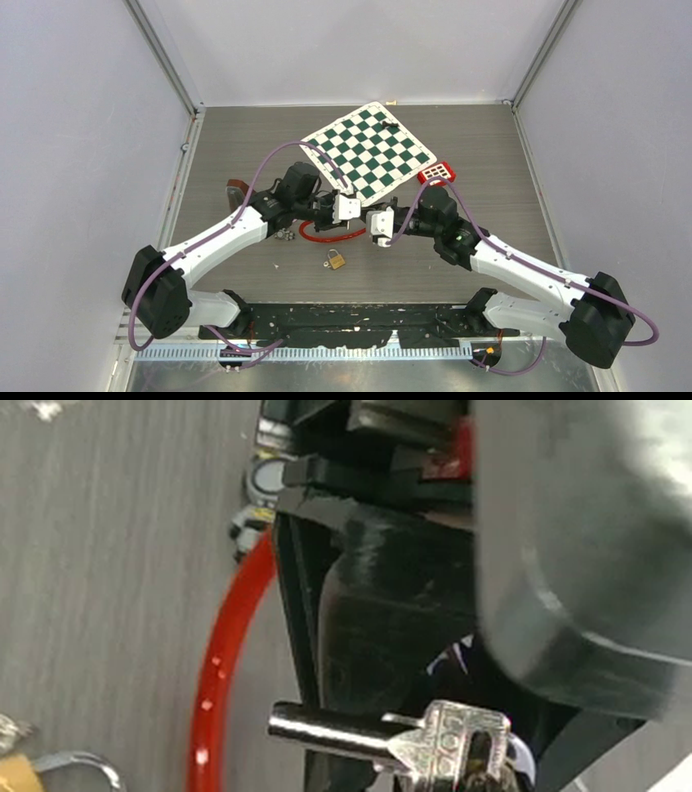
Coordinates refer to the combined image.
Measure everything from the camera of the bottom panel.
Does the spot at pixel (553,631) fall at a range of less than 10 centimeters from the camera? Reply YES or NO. YES.
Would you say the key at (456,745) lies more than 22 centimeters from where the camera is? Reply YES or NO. NO.
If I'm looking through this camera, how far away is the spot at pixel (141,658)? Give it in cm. 36.5
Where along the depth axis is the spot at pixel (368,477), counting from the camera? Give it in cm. 16.1
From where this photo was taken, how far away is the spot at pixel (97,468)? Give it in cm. 39.5
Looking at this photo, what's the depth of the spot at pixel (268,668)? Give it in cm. 38.9
